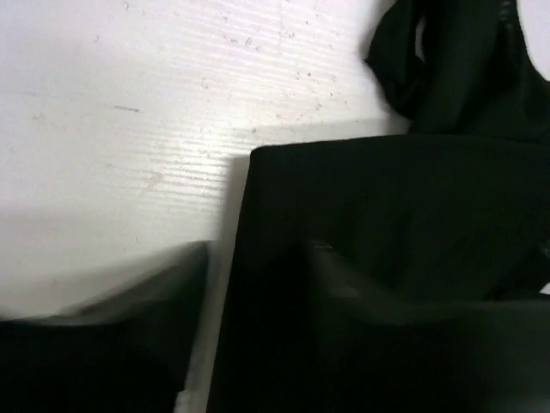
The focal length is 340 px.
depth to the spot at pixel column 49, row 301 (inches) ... 5
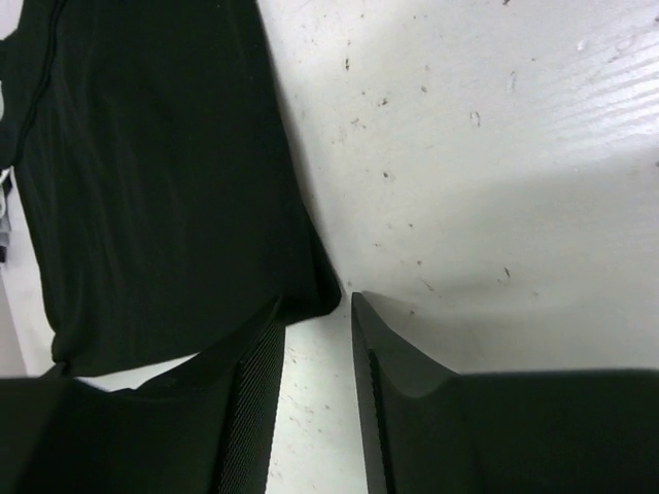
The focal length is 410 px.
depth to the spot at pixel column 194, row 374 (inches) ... 3
